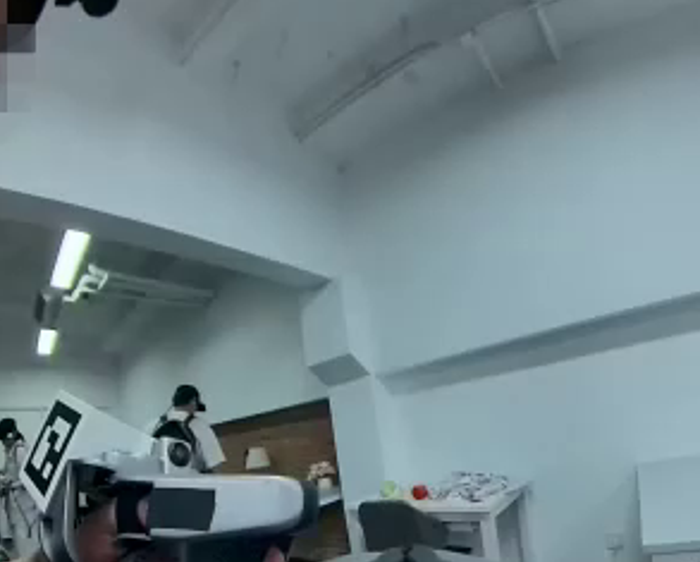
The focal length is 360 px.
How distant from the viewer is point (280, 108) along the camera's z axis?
2.472m

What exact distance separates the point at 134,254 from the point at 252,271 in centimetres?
198.3

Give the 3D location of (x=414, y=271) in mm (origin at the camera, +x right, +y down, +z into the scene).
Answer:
(371, -62, 2101)

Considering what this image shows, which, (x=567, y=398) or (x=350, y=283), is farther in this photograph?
(x=350, y=283)

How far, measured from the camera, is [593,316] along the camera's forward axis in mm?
1386

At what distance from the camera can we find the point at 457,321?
1.845 metres

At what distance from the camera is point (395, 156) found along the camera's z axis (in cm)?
241.2

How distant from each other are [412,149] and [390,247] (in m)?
0.669

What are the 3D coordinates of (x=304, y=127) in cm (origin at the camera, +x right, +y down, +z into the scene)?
(-31.5, -102.8, 245.8)

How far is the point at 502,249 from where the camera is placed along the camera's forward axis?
5.785 ft

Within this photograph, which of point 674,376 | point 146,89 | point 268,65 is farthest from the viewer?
point 268,65

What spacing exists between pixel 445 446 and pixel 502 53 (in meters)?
2.306

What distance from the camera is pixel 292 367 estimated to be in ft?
8.916

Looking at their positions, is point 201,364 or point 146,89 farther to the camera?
point 201,364

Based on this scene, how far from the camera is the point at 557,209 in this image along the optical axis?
161.8 cm

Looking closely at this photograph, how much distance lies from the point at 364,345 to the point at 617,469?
1559 millimetres

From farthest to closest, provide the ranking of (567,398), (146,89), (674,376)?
(146,89) > (567,398) > (674,376)

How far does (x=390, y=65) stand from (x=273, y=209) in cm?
106.6

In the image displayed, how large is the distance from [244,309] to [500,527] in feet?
8.831

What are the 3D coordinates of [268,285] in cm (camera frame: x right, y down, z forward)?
(-68.7, 3.1, 310.8)

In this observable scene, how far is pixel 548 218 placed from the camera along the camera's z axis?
1.640 metres

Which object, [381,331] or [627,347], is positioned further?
[381,331]

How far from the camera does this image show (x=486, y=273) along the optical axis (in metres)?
1.795
